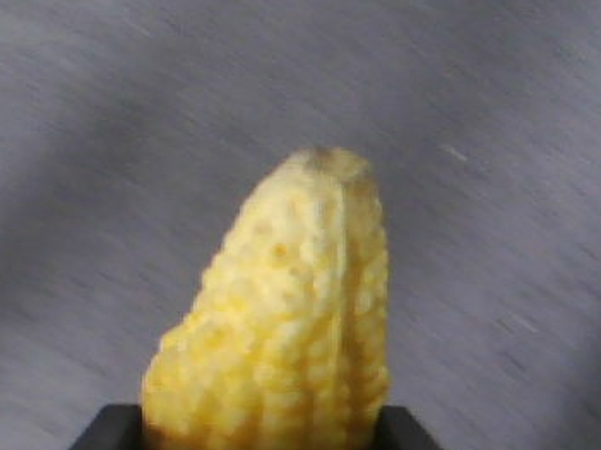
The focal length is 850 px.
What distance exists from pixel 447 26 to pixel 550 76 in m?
0.06

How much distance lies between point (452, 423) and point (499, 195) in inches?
4.32

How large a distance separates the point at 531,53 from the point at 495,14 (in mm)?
32

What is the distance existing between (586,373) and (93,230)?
27.1 centimetres

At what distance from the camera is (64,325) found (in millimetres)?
457

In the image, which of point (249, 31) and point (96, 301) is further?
point (249, 31)

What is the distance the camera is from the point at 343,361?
0.10 m

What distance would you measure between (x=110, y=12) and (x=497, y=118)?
26.2 centimetres

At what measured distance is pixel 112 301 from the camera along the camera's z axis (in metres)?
0.45

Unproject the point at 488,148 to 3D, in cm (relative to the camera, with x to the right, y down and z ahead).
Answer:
(9.1, -3.7, 41.7)

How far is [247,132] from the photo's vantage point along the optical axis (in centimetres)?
46.7

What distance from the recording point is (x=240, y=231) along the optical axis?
109 millimetres

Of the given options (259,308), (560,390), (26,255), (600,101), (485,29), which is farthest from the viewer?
(26,255)

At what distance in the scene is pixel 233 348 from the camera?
10.2 centimetres

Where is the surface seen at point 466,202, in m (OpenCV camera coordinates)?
(0.079, -0.010, 0.409)

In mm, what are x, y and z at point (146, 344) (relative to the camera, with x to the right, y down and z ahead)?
(-81, 63, 436)

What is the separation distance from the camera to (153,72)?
0.51 metres

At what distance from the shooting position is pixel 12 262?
1.594ft

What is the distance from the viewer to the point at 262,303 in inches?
3.99

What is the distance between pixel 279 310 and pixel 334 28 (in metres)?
0.40

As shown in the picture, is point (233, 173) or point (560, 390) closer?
point (560, 390)

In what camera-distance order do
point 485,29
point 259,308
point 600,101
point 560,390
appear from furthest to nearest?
point 485,29 > point 600,101 > point 560,390 > point 259,308

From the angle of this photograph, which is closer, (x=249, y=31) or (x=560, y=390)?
(x=560, y=390)
